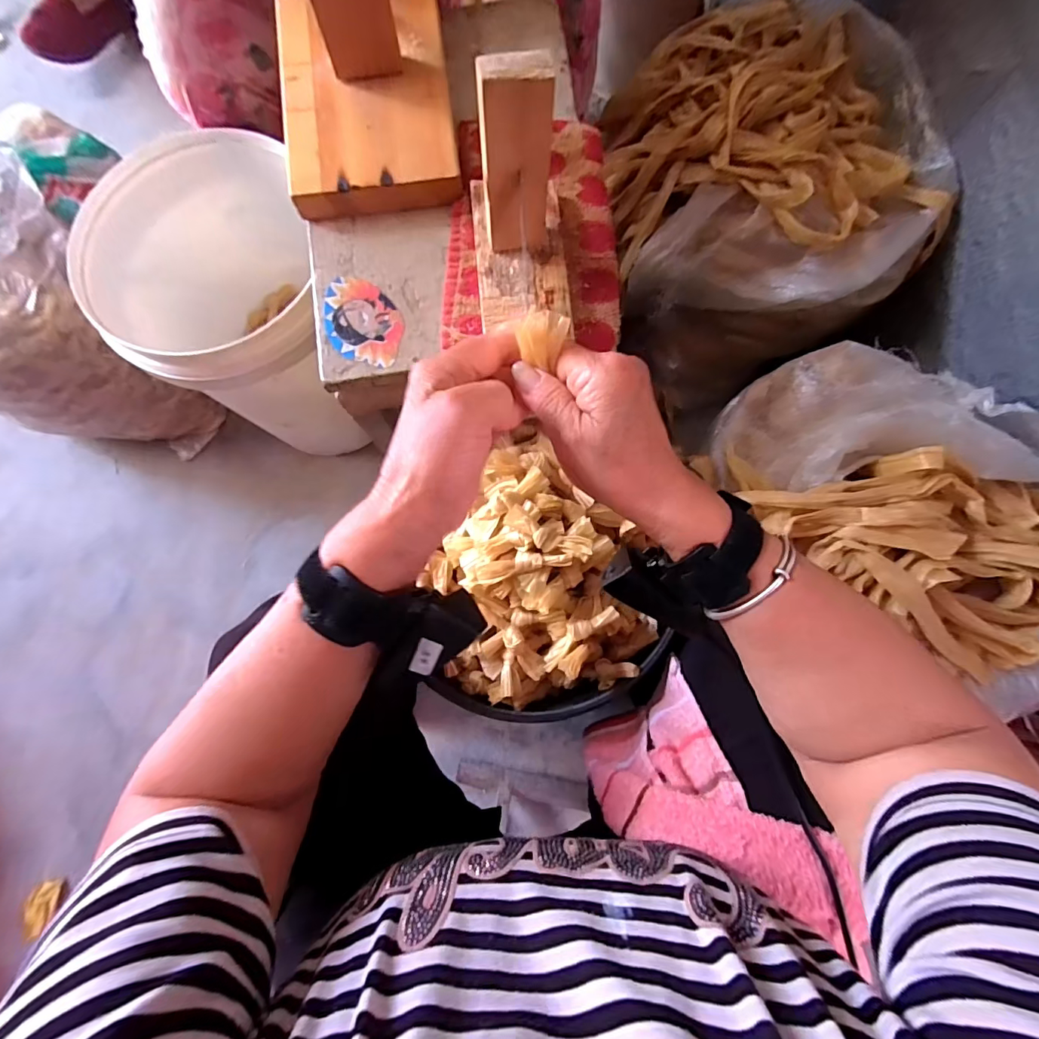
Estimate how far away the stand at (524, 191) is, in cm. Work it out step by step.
Edge pixels: (507, 53), (522, 316)
True size ≈ 18.0 cm
Size in the image = √((522 − 507)² + (316 − 53)²) = 263 px
Focal length ≈ 470 px
Depth = focal length × true size ÷ size in the image = 470 × 18.0 ÷ 263 = 32.2 cm
